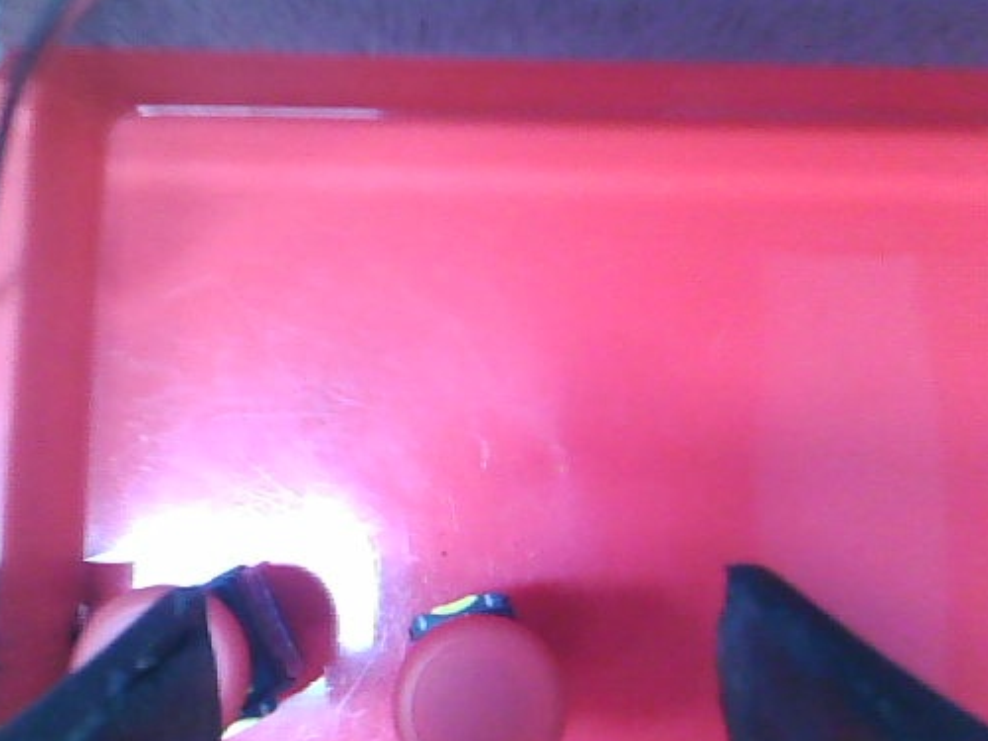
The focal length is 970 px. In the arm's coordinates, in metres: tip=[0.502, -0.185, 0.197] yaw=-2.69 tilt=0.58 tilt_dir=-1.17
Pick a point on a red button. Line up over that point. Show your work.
Red button: pixel (481, 704)
Going straight down, the gripper lands at: (466, 629)
Gap right in the picture ≈ 0.003 m
Gap up in the picture ≈ -0.016 m
Picture right, in the arm's axes = (cos(yaw), sin(yaw)) = (cos(-2.69), sin(-2.69)) = (-0.900, -0.436)
Picture up, in the arm's axes = (-sin(yaw), cos(yaw)) = (0.436, -0.900)
Move = gap right × picture right + gap up × picture up = 0.003 × (-0.900, -0.436) + (-0.016) × (0.436, -0.900) = (-0.010, 0.013) m
New position = tip + move = (0.502, -0.185) + (-0.010, 0.013) = (0.492, -0.172) m
Distance to move = √((-0.010)² + 0.013²) = 0.016 m
Lined up to begin with (within 0.02 m)? 0.016 < 0.02, so yes
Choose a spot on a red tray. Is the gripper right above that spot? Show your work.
Red tray: pixel (623, 330)
Going straight down, the gripper lands at: (466, 629)
Gap right in the picture ≈ 0.052 m
Gap up in the picture ≈ 0.086 m
Picture right, in the arm's axes = (cos(yaw), sin(yaw)) = (cos(-2.69), sin(-2.69)) = (-0.900, -0.436)
Picture up, in the arm's axes = (-sin(yaw), cos(yaw)) = (0.436, -0.900)
Move = gap right × picture right + gap up × picture up = 0.052 × (-0.900, -0.436) + 0.086 × (0.436, -0.900) = (-0.009, -0.100) m
New position = tip + move = (0.502, -0.185) + (-0.009, -0.100) = (0.493, -0.285) m
Distance to move = √((-0.009)² + (-0.100)²) = 0.100 m
Lined up (within 0.02 m)? 0.100 ≥ 0.02, so no
